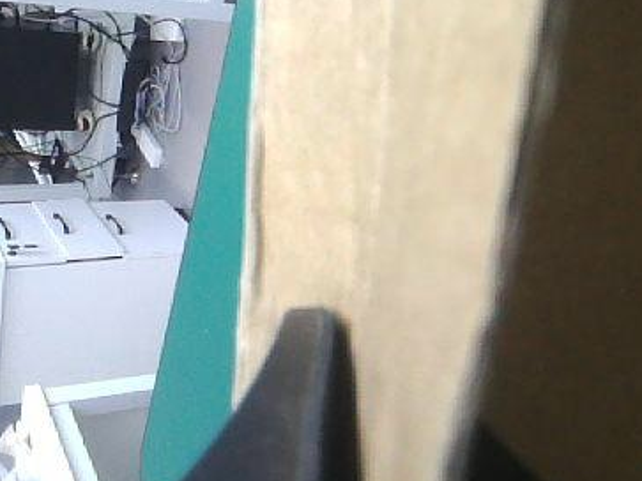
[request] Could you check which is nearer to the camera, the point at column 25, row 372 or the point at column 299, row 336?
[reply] The point at column 299, row 336.
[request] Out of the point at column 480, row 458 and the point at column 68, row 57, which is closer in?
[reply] The point at column 480, row 458.
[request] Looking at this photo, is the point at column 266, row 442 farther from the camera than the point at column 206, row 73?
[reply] No.
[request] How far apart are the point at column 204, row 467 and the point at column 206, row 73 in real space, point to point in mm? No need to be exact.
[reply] 2198 mm.
